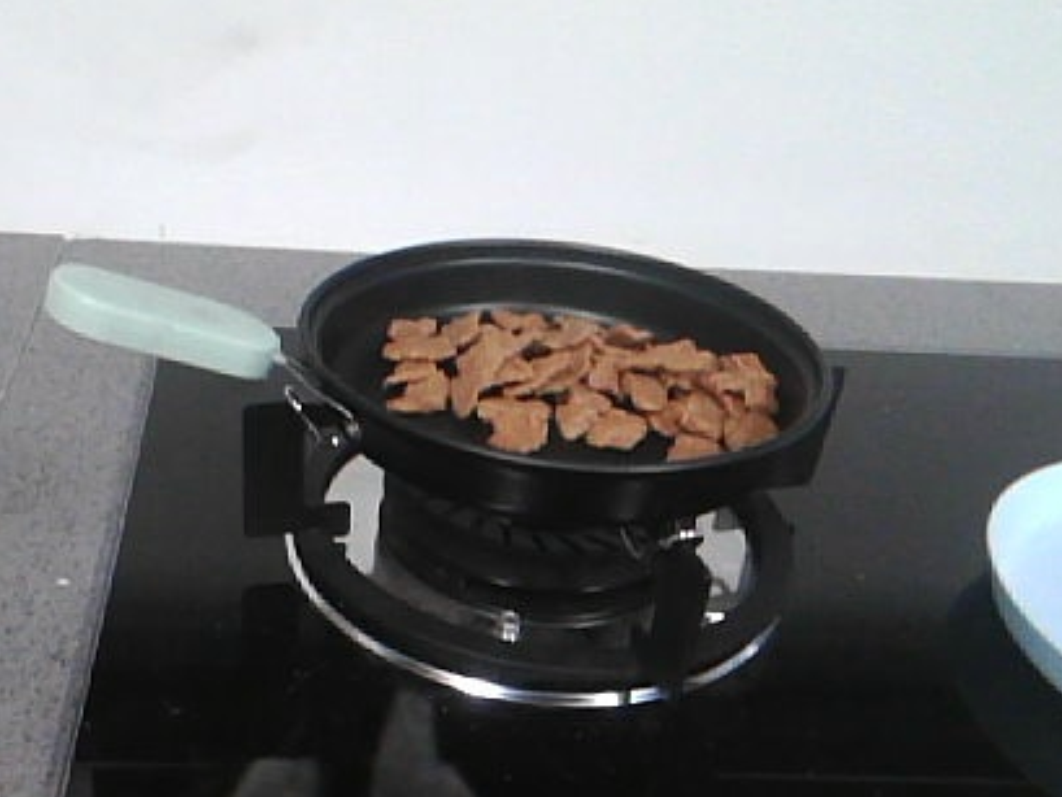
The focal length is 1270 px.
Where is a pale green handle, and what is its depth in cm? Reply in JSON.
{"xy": [115, 307], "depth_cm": 34.2}
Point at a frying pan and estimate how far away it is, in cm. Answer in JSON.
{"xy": [564, 486], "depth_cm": 34.5}
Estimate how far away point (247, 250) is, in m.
0.68
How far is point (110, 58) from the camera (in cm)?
61.9
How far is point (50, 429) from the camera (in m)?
0.52
